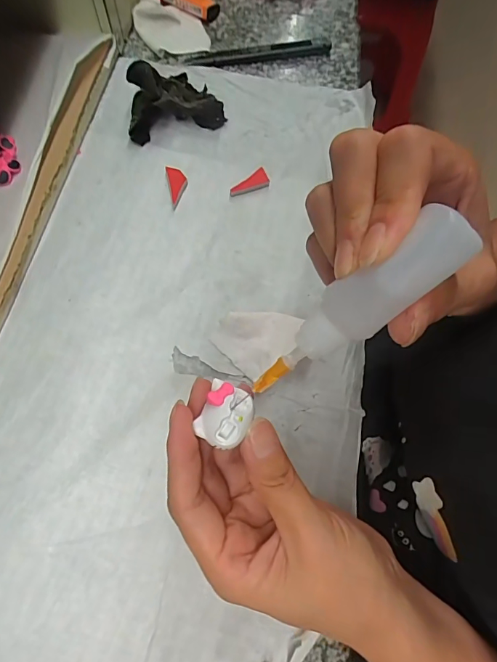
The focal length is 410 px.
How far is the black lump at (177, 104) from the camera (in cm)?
34.5
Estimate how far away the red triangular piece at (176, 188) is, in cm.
32.8
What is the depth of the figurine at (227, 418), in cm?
16.5
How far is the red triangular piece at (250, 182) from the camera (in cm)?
32.9
